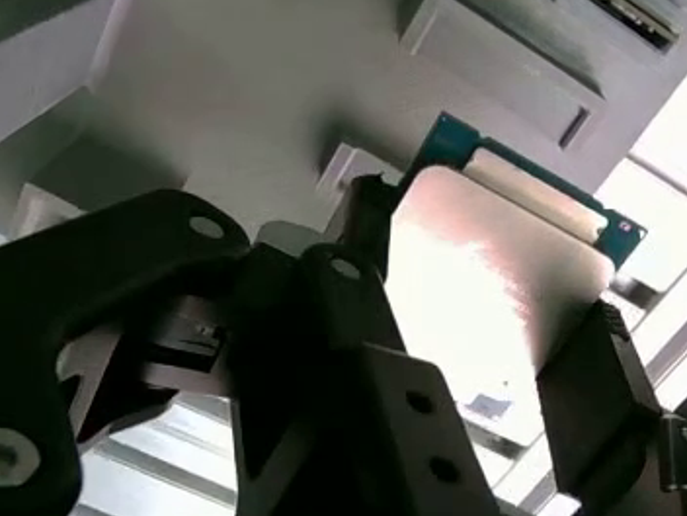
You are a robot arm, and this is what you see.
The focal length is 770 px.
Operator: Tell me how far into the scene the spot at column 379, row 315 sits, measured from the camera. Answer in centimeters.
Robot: The depth is 10.7 cm.
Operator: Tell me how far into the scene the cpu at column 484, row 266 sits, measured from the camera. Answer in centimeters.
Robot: The depth is 14.5 cm.
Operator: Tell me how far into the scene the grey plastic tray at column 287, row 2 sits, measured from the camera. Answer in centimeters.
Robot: The depth is 21.6 cm.
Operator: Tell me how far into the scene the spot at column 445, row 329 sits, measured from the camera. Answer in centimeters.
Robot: The depth is 14.9 cm.
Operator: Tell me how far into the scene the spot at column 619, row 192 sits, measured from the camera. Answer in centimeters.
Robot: The depth is 23.7 cm.
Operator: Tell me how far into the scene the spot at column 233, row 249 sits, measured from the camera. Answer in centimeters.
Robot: The depth is 11.2 cm.
